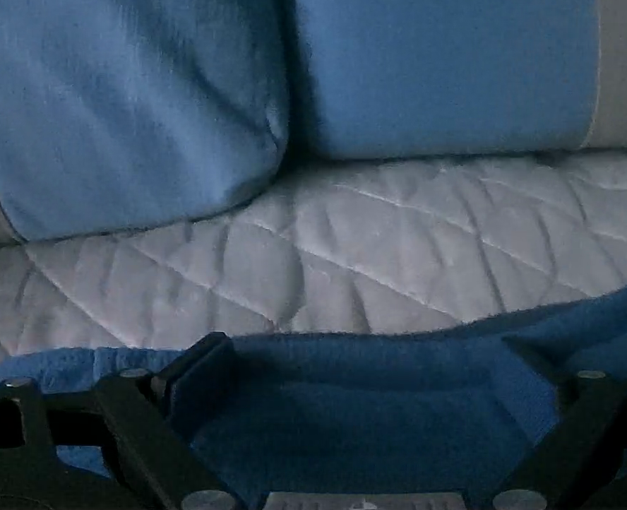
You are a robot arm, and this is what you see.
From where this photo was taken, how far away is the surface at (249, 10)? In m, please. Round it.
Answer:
0.23 m
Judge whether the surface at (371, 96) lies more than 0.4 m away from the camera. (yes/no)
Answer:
no
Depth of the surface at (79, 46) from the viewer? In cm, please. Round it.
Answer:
22 cm
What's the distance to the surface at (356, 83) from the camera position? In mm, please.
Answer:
249 mm
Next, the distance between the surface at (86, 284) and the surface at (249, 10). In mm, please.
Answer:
150 mm
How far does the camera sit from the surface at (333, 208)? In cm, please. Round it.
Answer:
25 cm
